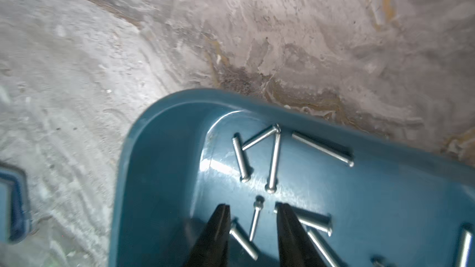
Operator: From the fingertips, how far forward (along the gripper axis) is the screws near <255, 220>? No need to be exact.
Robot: 3 centimeters
